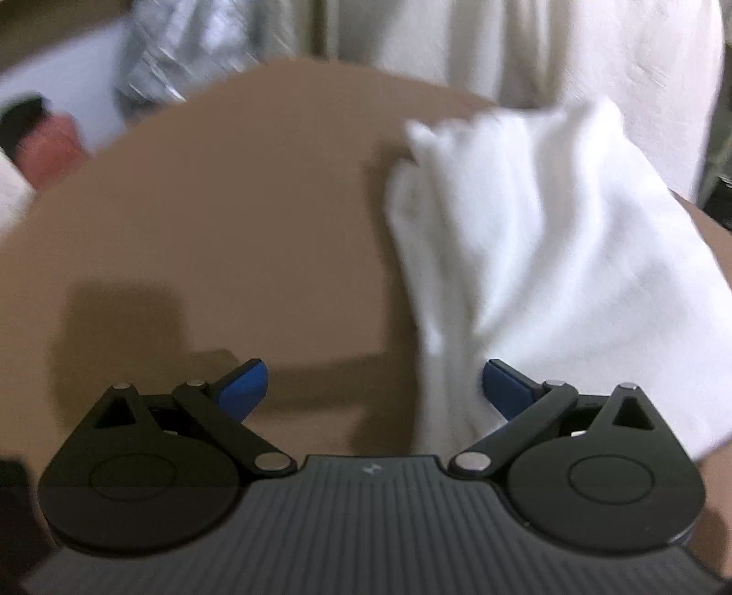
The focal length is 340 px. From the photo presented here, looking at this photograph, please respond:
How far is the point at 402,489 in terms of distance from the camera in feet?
0.186

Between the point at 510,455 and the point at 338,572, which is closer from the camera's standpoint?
the point at 338,572

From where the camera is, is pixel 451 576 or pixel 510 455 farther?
pixel 510 455

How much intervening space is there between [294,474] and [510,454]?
45 mm

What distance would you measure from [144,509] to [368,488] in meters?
0.043

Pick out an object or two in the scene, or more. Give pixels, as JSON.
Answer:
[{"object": "white cloth", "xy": [549, 256]}]

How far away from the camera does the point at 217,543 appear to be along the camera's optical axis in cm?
4.2

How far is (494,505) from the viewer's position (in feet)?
0.168

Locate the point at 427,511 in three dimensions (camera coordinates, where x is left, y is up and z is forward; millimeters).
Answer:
(-10, -37, 52)

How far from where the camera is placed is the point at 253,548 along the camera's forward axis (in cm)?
4.2

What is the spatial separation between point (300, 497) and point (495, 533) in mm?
35

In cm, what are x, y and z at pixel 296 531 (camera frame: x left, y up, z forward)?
(1.3, -3.8, 4.7)

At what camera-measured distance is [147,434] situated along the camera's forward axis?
0.064m

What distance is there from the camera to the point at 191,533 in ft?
0.138

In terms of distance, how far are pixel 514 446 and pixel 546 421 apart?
0.050 feet

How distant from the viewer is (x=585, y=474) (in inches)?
2.08

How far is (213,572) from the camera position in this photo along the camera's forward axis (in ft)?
0.116
